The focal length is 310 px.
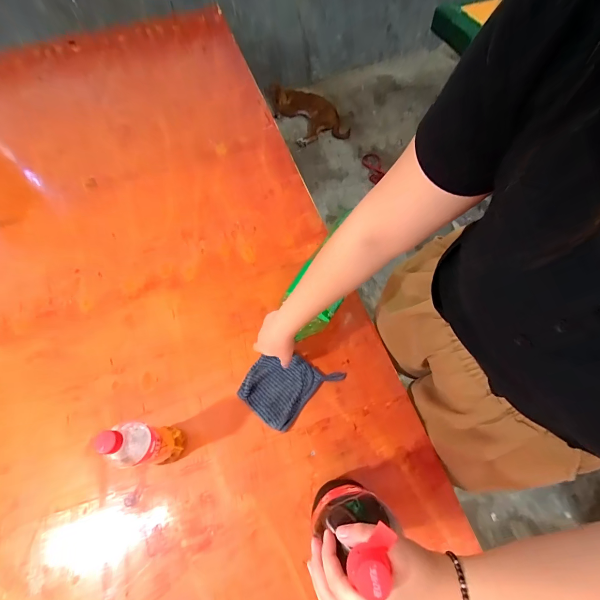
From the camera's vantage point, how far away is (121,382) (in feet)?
2.15

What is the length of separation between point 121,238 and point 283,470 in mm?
681

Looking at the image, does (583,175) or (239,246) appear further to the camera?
(239,246)

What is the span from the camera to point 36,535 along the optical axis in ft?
1.80

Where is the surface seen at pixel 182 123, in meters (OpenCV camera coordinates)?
(-0.340, -0.509, 0.905)

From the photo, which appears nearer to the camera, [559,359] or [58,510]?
[559,359]

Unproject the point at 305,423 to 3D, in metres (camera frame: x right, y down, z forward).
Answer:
(0.010, 0.238, 0.606)

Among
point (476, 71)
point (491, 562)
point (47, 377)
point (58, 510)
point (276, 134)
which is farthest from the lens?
point (276, 134)

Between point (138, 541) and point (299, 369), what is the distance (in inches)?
15.84

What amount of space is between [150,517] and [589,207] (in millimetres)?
740

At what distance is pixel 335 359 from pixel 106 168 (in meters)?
0.85

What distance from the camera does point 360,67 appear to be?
1.88 meters

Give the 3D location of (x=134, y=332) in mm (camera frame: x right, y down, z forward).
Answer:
(-371, 72, 702)

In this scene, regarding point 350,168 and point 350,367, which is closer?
point 350,367

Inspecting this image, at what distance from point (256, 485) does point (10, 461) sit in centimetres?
47.1

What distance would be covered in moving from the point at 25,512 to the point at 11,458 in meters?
0.10

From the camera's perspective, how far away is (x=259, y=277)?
745mm

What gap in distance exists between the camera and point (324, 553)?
0.999 feet

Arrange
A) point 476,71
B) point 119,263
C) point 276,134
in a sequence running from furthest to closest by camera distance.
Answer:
point 276,134, point 119,263, point 476,71

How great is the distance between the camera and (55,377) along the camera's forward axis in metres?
0.66

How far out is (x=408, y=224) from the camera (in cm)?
33.9

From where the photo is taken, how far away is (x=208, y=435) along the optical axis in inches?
24.01

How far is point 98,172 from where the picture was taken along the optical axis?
907mm
